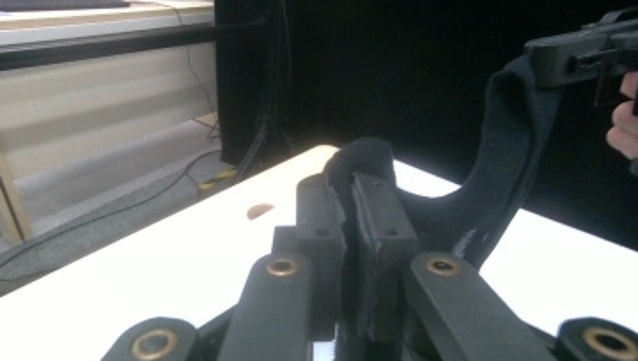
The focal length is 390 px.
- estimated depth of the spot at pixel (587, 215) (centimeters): 107
